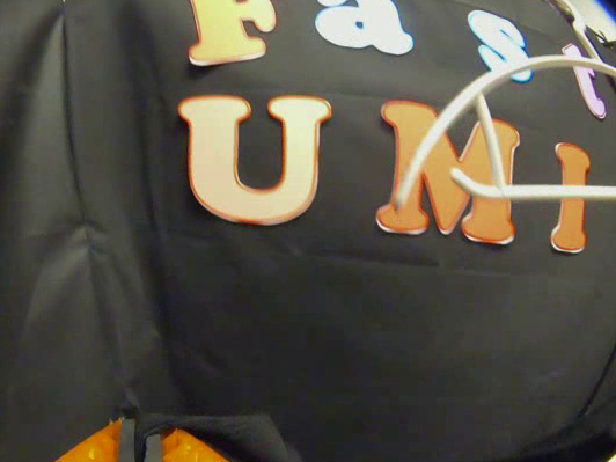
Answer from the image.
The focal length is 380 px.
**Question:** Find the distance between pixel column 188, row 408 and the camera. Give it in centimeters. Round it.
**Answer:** approximately 80 cm

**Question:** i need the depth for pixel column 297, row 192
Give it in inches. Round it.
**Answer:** approximately 29 in

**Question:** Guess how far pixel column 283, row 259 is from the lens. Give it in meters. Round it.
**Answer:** approximately 0.76 m

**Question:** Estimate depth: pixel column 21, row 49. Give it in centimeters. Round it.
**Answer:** approximately 54 cm

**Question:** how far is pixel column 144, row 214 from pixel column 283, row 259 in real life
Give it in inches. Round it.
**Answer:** approximately 14 in

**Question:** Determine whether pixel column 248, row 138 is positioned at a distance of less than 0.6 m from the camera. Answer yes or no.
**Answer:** no

